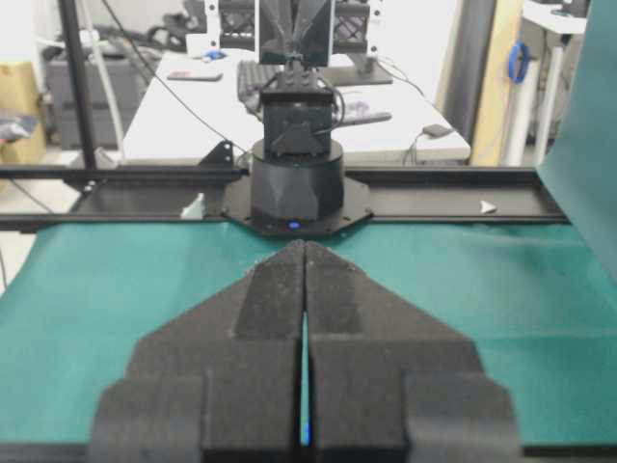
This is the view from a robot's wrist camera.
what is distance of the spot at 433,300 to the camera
0.672 m
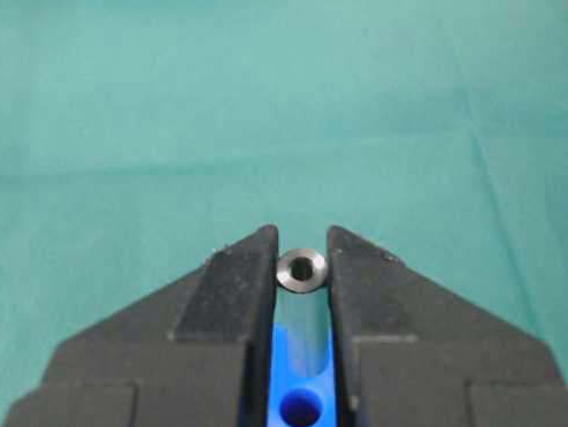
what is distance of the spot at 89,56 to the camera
0.403 m
